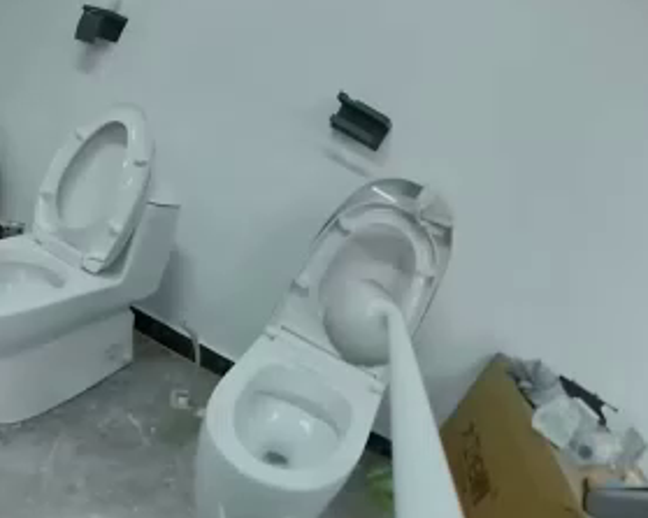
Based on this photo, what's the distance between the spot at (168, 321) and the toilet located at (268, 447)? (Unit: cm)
My estimate is 77cm.
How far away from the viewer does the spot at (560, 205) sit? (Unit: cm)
About 104cm.
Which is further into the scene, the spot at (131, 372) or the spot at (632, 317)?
It's the spot at (131, 372).
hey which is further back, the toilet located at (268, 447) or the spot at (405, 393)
The toilet located at (268, 447), by depth.
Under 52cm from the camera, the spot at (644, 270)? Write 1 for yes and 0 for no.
0
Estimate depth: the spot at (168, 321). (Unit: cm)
About 146cm.
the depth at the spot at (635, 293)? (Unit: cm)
I'd say 97cm.
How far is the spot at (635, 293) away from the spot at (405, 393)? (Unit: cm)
I'd say 134cm.
